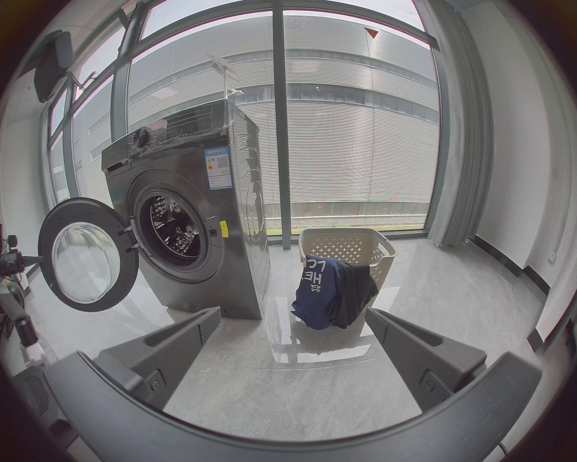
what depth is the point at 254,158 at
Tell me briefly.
Around 59.0 cm.

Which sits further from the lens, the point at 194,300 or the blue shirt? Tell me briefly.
The point at 194,300 lies farther out.

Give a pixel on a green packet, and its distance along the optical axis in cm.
There isn't a green packet in this view.

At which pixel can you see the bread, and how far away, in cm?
I can't see the bread here.

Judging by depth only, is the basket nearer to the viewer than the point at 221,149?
nope

